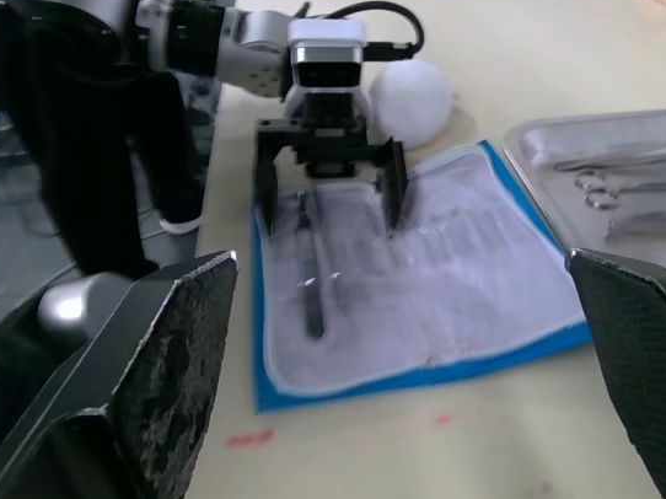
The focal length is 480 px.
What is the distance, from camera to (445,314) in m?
0.265

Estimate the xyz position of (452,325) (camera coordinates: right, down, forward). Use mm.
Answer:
(65, 41, 260)

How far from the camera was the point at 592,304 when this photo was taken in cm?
9.0

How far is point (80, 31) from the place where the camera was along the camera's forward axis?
12.83 inches

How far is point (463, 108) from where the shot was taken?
0.424 m

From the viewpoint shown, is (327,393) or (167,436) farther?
(327,393)

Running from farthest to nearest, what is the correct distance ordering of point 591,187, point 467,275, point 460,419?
point 591,187
point 467,275
point 460,419

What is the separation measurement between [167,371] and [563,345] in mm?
221

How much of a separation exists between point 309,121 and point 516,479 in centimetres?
24.2

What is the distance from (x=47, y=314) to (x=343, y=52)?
32.4cm

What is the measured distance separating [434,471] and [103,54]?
1.113 feet

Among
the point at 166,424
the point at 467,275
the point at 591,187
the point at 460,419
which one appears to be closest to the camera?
the point at 166,424

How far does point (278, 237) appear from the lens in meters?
0.309

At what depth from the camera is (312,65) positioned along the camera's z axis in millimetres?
295

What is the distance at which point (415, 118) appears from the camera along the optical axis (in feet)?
1.209

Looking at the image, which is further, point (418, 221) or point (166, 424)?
point (418, 221)

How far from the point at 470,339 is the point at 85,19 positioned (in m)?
0.318

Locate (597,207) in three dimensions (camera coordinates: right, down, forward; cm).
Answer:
(18.4, -2.9, 32.5)

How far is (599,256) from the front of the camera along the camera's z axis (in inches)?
3.52

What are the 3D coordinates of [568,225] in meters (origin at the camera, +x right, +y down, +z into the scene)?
(0.152, -0.016, 0.305)

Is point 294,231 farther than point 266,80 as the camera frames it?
No

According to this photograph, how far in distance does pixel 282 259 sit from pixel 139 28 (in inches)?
7.94

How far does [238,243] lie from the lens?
0.318m
